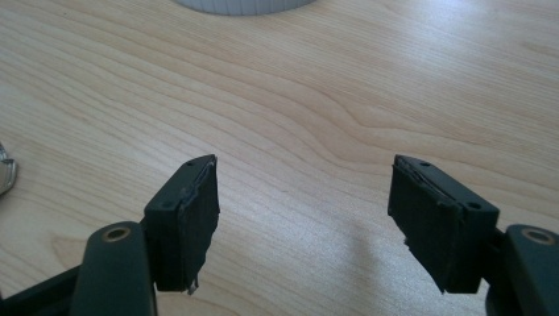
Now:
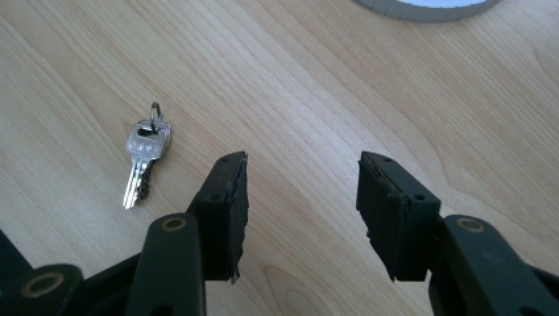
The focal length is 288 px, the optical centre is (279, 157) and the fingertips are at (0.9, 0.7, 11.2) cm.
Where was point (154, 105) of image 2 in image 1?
out of view
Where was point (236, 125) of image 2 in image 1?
[103, 140]
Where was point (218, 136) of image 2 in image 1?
[81, 157]
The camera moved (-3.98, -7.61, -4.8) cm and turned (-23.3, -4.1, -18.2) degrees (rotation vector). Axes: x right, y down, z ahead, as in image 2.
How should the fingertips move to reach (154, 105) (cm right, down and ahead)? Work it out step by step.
Match in image 1: out of view, so can't triangulate
Estimated depth ≈ 18.7 cm
Right of the camera = (x − centre x) × depth / focal length = (154 − 279) × 18.7 / 288 = -8.1 cm
Down from the camera = (y − centre y) × depth / focal length = (105 − 157) × 18.7 / 288 = -3.4 cm
From the fingertips = (right, down, depth) − fingertips = (-8.1, -3.4, 18.7) − (0.9, 0.7, 11.2) = (-9.0, -4.1, 7.5) cm
Would closing now pinch that exact spot? no
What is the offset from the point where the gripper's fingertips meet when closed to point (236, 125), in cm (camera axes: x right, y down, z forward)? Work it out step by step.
Match in image 1: (103, 140)
Lens distortion: small
Corrected for the turn = (103, 140) rotated by (23.3, 4.1, 18.2) degrees = (141, -43)
Parallax in y = -43 − 125 = -168 px
Pixels from centre = -43 − 157 = -200 px
Depth = (focal length × move down − pixels from centre × move ahead) / parallax = (288 × (-7.61) − (-200) × (-4.8)) / (-168) = (-2191.68 − 960) / (-168) = -3151.68 / (-168) = 18.8 cm
Right of the camera = (x − centre x) × depth / focal length = (236 − 279) × 18.8 / 288 = -2.8 cm
Down from the camera = (y − centre y) × depth / focal length = (125 − 157) × 18.8 / 288 = -2.1 cm
From the fingertips = (right, down, depth) − fingertips = (-2.8, -2.1, 18.8) − (0.9, 0.7, 11.2) = (-3.7, -2.8, 7.6) cm
Would closing now pinch that exact spot? no
